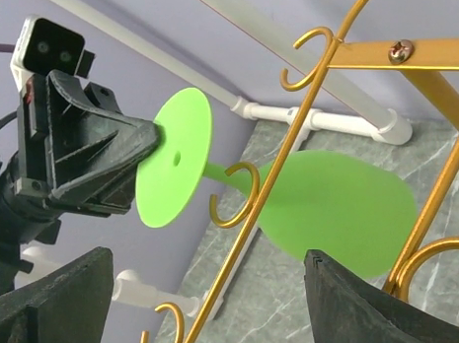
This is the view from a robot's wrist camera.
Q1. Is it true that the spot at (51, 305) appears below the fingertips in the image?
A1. yes

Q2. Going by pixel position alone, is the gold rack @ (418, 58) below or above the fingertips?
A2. above

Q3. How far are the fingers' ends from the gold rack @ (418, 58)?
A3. 10.4cm

